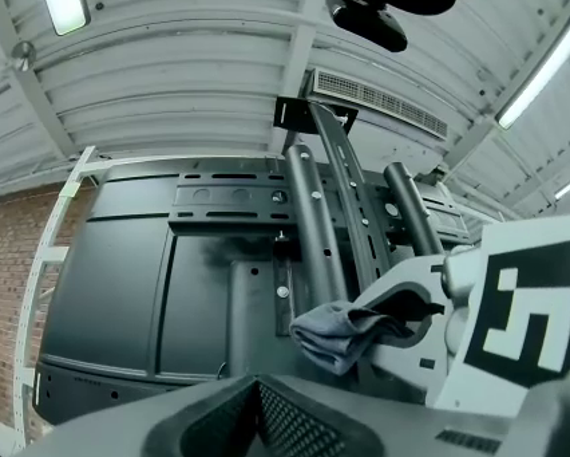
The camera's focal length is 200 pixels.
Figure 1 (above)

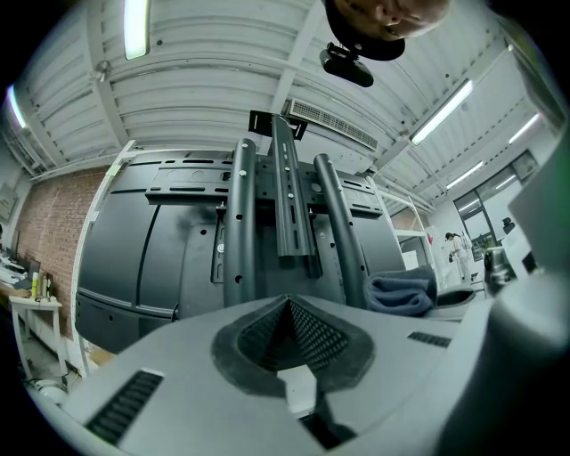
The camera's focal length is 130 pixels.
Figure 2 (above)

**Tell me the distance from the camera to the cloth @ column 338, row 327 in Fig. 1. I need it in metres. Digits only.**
0.134

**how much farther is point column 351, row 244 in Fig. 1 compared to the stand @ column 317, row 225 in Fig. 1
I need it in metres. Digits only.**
0.072

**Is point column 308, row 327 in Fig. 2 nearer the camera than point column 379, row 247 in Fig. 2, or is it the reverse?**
point column 308, row 327 in Fig. 2

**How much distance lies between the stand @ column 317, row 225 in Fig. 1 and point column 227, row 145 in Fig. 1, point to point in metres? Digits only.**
1.769

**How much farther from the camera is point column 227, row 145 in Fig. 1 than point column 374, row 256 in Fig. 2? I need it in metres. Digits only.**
1.370

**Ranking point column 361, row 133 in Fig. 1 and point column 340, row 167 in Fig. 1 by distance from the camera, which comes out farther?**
point column 361, row 133 in Fig. 1

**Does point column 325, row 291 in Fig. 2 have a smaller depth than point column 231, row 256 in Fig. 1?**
yep

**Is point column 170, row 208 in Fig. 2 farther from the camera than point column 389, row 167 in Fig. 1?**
nope

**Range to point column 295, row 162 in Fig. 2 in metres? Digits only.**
0.358

